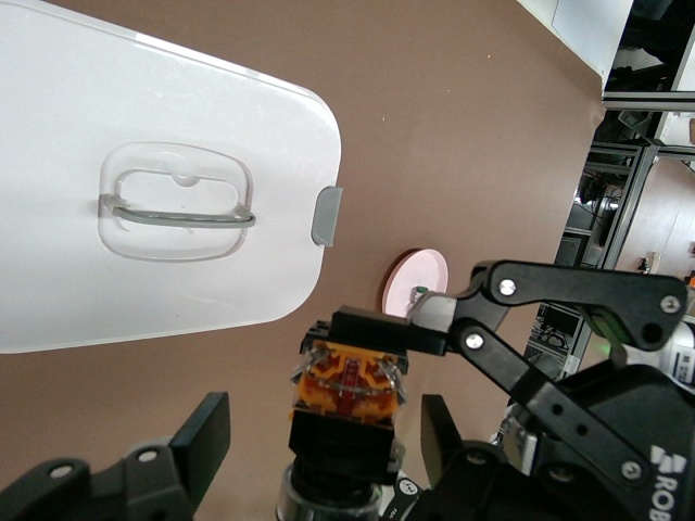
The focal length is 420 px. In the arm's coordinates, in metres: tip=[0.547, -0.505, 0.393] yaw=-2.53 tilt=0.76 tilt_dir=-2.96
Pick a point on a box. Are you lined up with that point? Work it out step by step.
Box: at (164, 271)
Where the gripper would land if lowered vertically: (138, 261)
Error right in the image: about 0.019 m
Error up in the image: about -0.015 m
Image right, in the arm's axes = (cos(yaw), sin(yaw)) = (cos(-2.53), sin(-2.53)) = (-0.819, -0.574)
Image up, in the arm's axes = (-sin(yaw), cos(yaw)) = (0.574, -0.819)
Move = error right * image right + error up * image up = 0.019 * (-0.819, -0.574) + (-0.015) * (0.574, -0.819) = (-0.024, 0.001) m
Target = tip + move = (0.547, -0.505) + (-0.024, 0.001) = (0.523, -0.504) m
Distance to move = sqrt((-0.024)^2 + 0.001^2) = 0.024 m
Lined up (within 0.02 m)? 0.024 >= 0.02, so no
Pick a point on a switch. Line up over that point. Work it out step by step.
Switch: at (344, 407)
Where the gripper would land if lowered vertically: (138, 261)
Error right in the image: about -0.014 m, ignoring height (the point only appears right of the landing spot because of the viewpoint)
Error up in the image: about 0.036 m, ignoring height (the point only appears below the landing spot because of the viewpoint)
Image right, in the arm's axes = (cos(yaw), sin(yaw)) = (cos(-2.53), sin(-2.53)) = (-0.819, -0.574)
Image up, in the arm's axes = (-sin(yaw), cos(yaw)) = (0.574, -0.819)
Move = error right * image right + error up * image up = -0.014 * (-0.819, -0.574) + 0.036 * (0.574, -0.819) = (0.032, -0.021) m
Target = tip + move = (0.547, -0.505) + (0.032, -0.021) = (0.579, -0.526) m
Distance to move = sqrt(0.032^2 + (-0.021)^2) = 0.038 m
Already lined up (within 0.02 m)? 0.038 >= 0.02, so no
